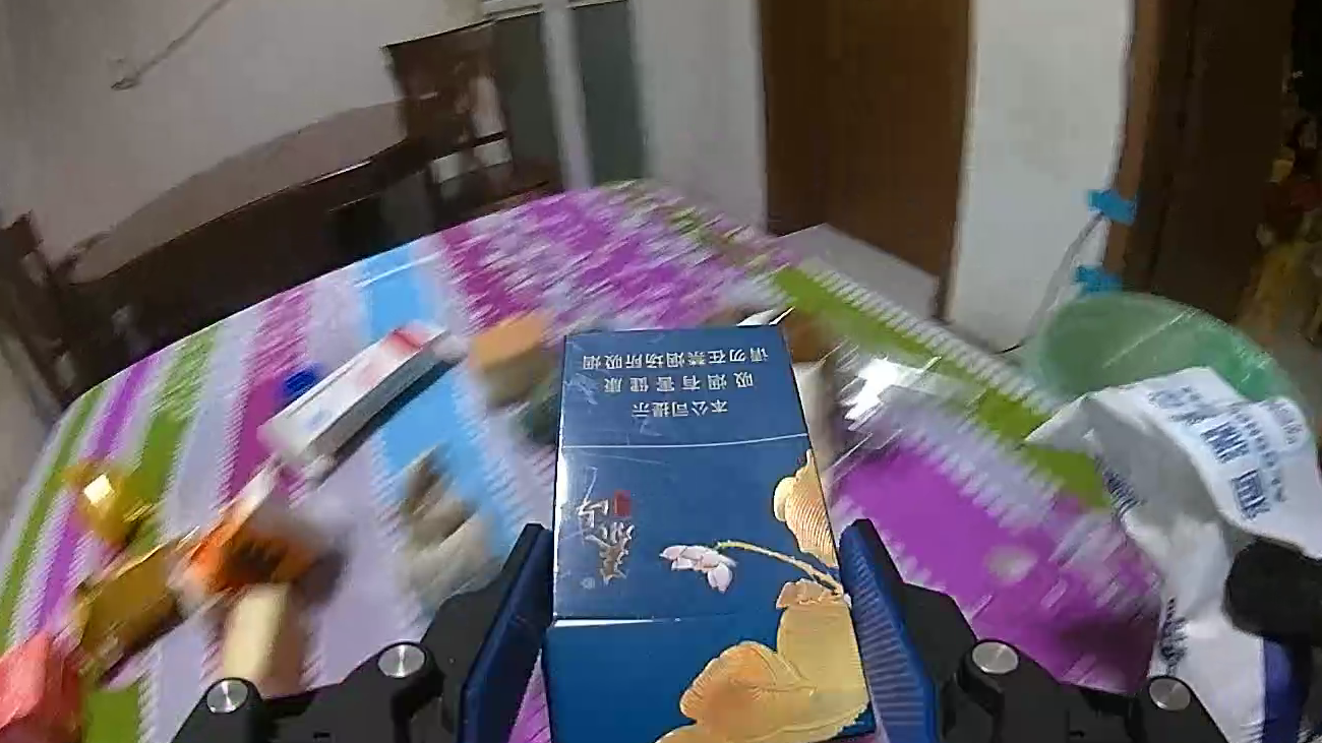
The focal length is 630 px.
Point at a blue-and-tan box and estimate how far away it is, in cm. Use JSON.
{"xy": [704, 628], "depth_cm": 10.1}
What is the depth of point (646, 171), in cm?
268.7
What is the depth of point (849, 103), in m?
2.00
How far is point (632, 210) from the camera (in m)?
0.62
